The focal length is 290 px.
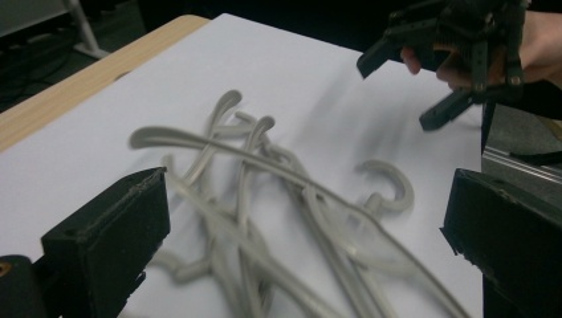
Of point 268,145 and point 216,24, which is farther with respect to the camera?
point 216,24

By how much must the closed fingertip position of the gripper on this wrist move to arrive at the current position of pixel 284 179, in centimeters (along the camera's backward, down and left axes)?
(-20.8, 1.5, 0.6)

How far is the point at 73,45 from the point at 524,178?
2.491m

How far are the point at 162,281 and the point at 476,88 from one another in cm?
29.7

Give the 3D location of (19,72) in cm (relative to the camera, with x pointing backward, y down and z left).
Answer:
(-153.5, -46.8, 140.6)

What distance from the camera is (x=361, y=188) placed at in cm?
32.1

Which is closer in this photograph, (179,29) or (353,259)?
(353,259)

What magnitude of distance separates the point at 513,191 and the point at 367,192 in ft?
0.834

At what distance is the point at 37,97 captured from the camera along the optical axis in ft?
1.371

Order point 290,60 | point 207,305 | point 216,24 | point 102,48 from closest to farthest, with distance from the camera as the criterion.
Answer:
point 207,305 < point 290,60 < point 216,24 < point 102,48

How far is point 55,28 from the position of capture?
179.9 centimetres

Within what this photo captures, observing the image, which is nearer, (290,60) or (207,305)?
(207,305)

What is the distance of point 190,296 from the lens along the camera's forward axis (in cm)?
23.6

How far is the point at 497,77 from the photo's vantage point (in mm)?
226

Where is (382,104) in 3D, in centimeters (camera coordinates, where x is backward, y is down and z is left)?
(-42.4, -8.2, -14.9)

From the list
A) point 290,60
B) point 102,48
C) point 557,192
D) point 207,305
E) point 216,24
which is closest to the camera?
point 207,305

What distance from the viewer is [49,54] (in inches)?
65.26

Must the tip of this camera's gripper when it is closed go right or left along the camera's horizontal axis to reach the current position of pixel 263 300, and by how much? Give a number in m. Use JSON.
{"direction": "left", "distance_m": 0.024}

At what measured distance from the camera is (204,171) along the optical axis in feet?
1.054

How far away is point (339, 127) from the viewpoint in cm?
38.7

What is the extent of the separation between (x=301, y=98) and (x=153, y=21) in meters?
1.417

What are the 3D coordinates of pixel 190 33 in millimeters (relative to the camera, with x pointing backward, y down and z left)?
(-568, -249, 180)

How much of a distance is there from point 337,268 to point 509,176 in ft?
4.552

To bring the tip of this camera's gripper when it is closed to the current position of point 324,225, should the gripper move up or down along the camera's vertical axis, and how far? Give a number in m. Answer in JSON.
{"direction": "down", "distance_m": 0.056}

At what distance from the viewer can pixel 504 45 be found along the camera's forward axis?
0.228m

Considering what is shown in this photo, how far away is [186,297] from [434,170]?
0.991 ft

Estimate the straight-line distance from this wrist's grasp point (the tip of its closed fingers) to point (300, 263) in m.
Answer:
0.170
